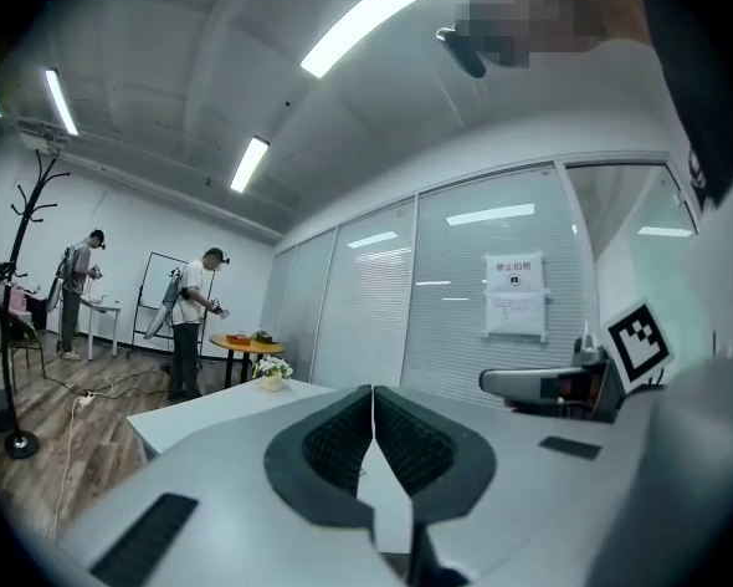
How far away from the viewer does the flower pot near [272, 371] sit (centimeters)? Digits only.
101
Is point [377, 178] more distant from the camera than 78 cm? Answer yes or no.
Yes.
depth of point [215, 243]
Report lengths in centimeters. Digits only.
315
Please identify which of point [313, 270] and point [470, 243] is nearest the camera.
point [470, 243]
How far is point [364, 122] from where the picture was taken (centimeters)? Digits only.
190
